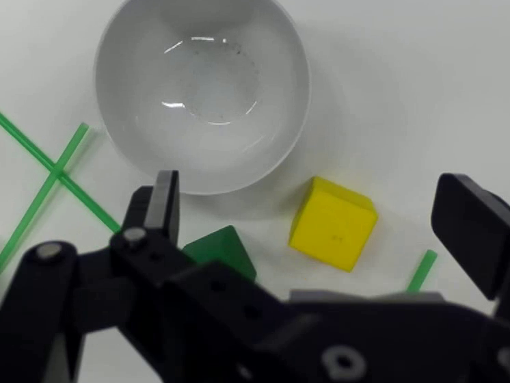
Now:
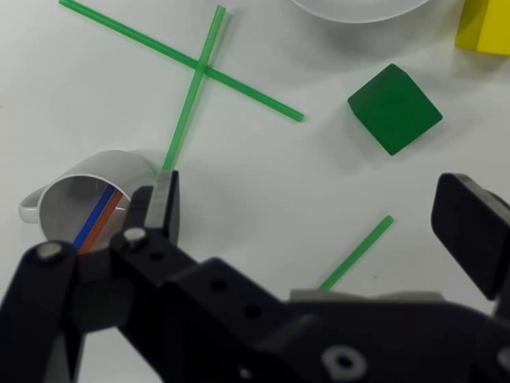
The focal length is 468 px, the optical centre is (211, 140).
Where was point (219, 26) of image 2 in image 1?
[80, 139]
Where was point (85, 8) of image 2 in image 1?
out of view
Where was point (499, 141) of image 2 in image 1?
hidden
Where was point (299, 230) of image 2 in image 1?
[113, 360]
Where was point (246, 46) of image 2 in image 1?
[103, 166]
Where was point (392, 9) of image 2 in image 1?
[212, 184]
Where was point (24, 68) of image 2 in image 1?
out of view
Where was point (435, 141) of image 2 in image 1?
hidden
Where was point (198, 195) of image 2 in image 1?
hidden
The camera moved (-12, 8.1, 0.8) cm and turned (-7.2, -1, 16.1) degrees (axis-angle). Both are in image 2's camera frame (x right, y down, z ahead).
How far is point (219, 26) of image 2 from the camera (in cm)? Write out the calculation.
Same point in image 1: (80, 139)
Lens distortion: small
With the camera's turn undone = (80, 139) rotated by (7.2, 1, -16.1) degrees = (85, 116)
Parallax in x = 85 − 219 = -134 px
Pixels from centre = 85 − 211 = -126 px
Depth = (focal length × move right − pixels from centre × move ahead) ÷ parallax = (468 × (-12) − (-126) × 0.8) ÷ (-134) = (-5616 − (-100.8)) ÷ (-134) = -5515.2 ÷ (-134) = 41.2 cm
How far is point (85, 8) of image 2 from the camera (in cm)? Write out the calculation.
Same point in image 1: out of view, so can't triangulate
Depth ≈ 43.4 cm
